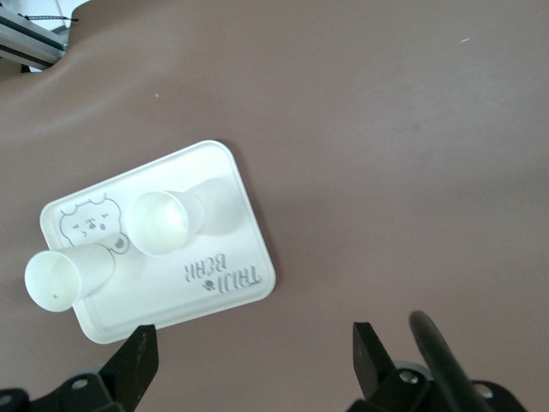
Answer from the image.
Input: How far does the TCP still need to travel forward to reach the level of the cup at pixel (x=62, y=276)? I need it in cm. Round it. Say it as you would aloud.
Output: Twenty-six centimetres
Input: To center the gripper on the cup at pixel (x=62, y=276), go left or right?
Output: Left
